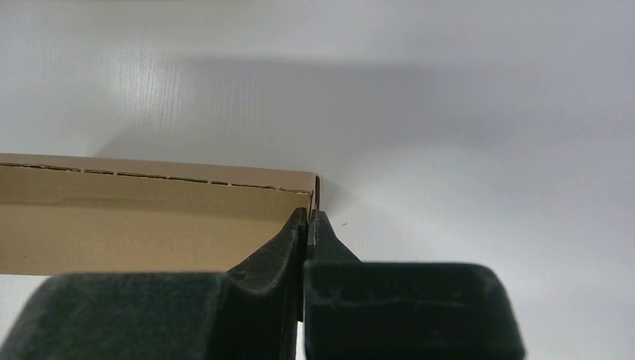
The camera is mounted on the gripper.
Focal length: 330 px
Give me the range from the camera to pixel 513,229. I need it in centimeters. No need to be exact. 36
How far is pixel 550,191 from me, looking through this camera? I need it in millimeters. 362
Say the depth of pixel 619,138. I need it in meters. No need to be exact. 0.36
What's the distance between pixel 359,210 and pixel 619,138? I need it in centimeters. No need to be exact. 31
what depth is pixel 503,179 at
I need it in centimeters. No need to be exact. 36
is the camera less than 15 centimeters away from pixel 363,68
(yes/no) no
